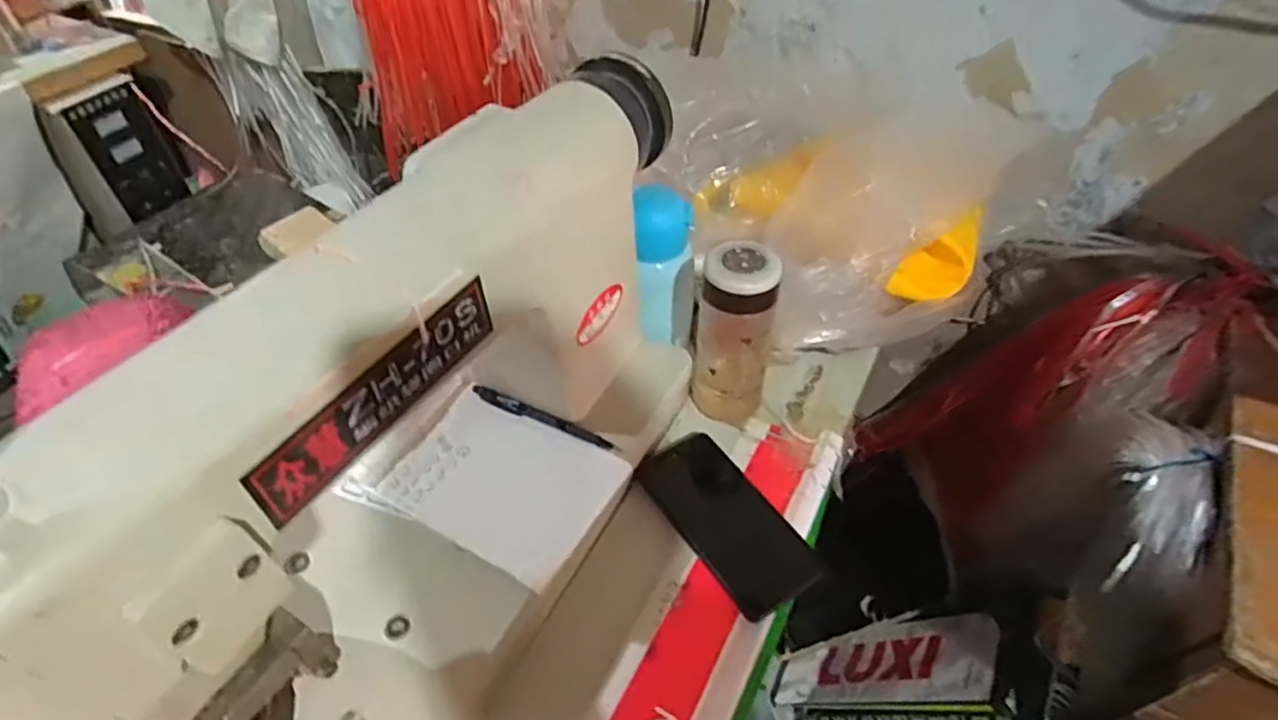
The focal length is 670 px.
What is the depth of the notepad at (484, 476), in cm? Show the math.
Edges: (345, 478), (551, 579)
Actual span ≈ 18.6 cm
Apparent span = sqrt((551 - 345)^2 + (579 - 478)^2) = 229 px
Distance = focal length * actual span / apparent span = 670 * 18.6 / 229 = 54.4 cm
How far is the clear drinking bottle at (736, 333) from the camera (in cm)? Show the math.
Edges: (749, 240), (720, 422)
Actual span ≈ 16.7 cm
Apparent span = sqrt((749 - 720)^2 + (422 - 240)^2) = 184 px
Distance = focal length * actual span / apparent span = 670 * 16.7 / 184 = 60.8 cm
